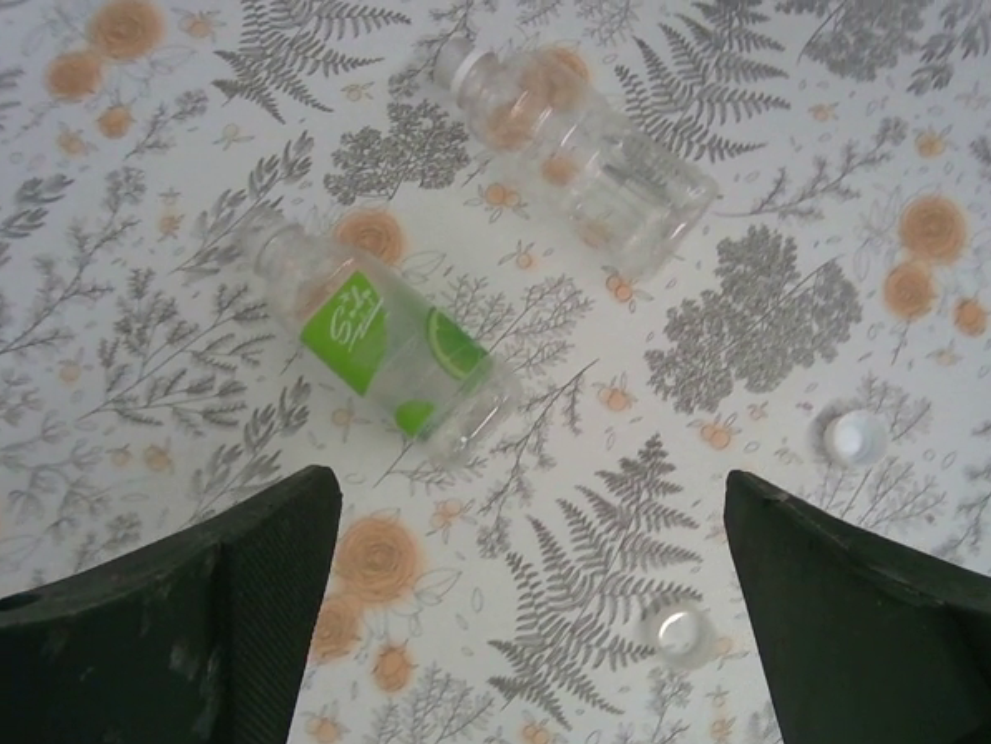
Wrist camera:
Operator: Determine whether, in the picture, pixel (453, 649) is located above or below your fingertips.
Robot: below
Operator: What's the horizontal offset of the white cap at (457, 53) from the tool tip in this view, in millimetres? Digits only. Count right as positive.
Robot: -40
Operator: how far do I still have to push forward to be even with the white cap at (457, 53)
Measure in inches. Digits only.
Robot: 11.1
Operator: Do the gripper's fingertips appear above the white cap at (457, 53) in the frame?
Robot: no
